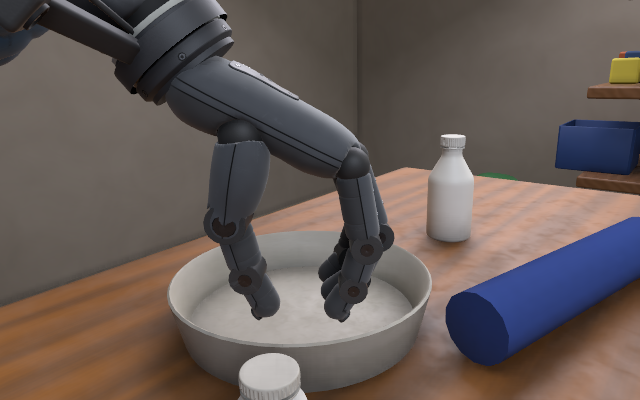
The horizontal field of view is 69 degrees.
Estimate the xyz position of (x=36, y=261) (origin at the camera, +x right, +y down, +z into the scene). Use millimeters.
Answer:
(-1371, 298, 2256)

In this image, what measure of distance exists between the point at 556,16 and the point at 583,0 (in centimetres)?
16.6

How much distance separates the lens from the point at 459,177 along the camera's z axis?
23.72 inches

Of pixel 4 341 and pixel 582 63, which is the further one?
pixel 582 63

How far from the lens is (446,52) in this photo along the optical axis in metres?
3.495

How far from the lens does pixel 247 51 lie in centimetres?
306.5

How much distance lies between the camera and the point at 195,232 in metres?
2.962

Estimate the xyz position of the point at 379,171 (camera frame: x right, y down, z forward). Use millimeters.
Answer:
(525, -252, 4118)

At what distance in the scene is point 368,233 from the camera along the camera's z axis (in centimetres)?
24.5

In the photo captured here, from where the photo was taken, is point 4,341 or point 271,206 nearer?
point 4,341

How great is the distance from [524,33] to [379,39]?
45.00 inches

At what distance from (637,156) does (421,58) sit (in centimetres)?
185.8

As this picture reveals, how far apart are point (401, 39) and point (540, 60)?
3.519ft

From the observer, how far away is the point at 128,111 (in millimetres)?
2500

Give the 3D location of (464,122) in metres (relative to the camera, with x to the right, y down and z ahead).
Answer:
(1.093, -0.586, 3.528)

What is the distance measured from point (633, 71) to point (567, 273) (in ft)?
6.726

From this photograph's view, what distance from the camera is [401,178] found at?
3.268 feet

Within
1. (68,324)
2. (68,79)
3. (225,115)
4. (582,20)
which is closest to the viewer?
(225,115)

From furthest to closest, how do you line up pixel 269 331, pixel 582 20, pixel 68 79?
pixel 582 20, pixel 68 79, pixel 269 331

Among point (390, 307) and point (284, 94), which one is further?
point (390, 307)

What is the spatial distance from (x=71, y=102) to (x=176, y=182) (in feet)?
2.403

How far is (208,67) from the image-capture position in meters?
0.228

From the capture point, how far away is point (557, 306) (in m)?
0.378
